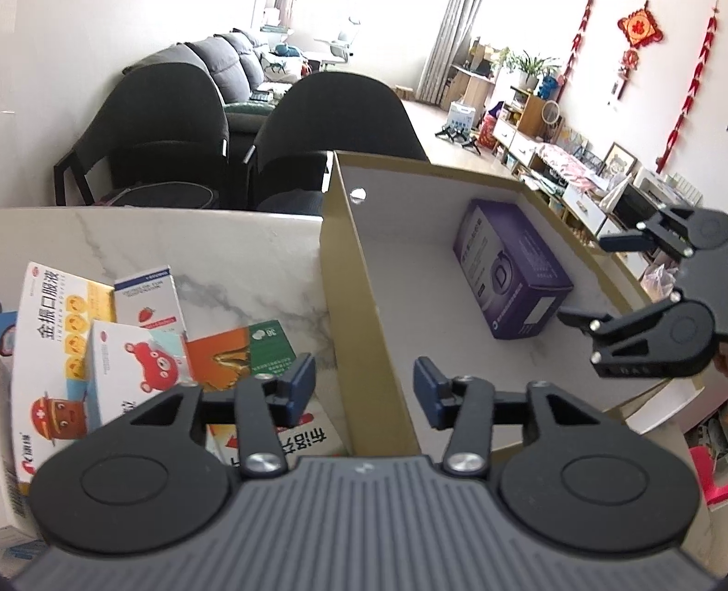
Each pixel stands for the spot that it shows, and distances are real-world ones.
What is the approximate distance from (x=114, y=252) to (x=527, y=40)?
407.6 centimetres

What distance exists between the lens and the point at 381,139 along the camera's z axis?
0.917m

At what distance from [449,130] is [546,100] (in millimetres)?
1069

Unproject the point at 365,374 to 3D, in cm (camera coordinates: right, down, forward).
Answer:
(0.1, 4.5, 19.6)

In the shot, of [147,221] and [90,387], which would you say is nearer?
[90,387]

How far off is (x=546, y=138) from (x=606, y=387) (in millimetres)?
3151

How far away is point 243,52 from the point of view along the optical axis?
5.927 feet

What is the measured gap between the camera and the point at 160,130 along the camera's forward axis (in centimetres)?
81.5

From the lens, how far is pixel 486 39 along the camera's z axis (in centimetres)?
339.2

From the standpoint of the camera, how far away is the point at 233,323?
0.291 meters

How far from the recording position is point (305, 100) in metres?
0.819

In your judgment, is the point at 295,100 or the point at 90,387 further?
the point at 295,100

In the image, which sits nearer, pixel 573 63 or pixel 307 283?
pixel 307 283

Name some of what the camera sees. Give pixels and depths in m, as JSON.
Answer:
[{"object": "grey sofa", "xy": [233, 57], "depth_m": 1.559}, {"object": "carton", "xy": [362, 319], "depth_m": 0.202}]

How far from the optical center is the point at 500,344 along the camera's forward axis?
13.30 inches

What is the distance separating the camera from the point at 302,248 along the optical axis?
380 millimetres

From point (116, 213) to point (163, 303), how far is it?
0.708ft

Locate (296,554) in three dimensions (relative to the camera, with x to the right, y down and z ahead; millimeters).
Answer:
(-10, 38, 39)
